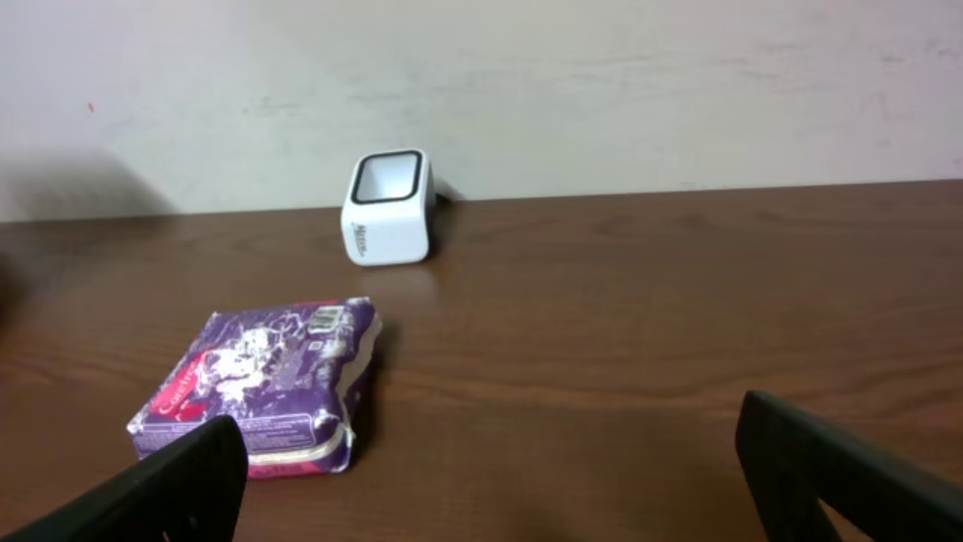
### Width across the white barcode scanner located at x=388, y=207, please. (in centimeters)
Best guess: 9 cm.

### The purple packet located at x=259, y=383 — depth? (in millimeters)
It's roughly 288 mm from the lens.

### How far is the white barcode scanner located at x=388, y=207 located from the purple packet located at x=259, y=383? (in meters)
roughly 0.24 m

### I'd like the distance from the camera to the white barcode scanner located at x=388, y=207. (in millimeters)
Approximately 489 mm.

